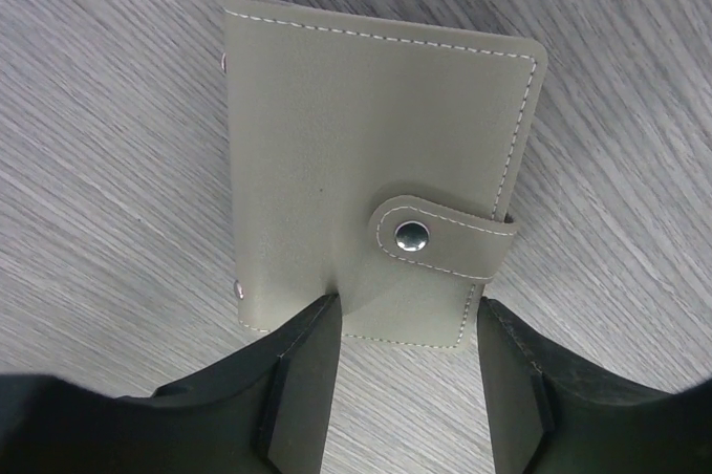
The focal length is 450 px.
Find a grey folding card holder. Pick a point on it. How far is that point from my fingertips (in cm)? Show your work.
Where the fingertips would meet: at (405, 305), depth ≈ 14.9 cm
Grey folding card holder: at (383, 106), depth ≈ 11.6 cm
Forward = object depth - fingertip depth = 11.6 - 14.9 = -3.3 cm
Right of the fingertips ≈ -0.5 cm
Down from the fingertips ≈ -5.5 cm
Distance = sqrt(forward^2 + right^2 + down^2) = sqrt((-3.3)^2 + (-0.5)^2 + (-5.5)^2) = 6.4 cm
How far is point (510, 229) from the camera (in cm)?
13.3
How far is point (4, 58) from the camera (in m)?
0.13
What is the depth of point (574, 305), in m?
0.17
